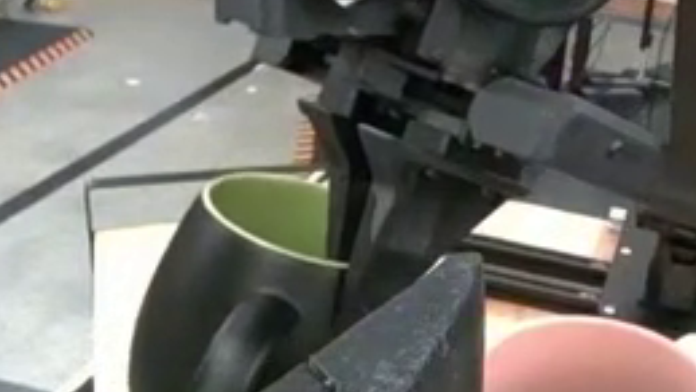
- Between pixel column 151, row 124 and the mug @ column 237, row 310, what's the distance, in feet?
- 11.0 feet
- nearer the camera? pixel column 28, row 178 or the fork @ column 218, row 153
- Can't see any fork
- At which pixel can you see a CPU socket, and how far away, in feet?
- Can't see any CPU socket
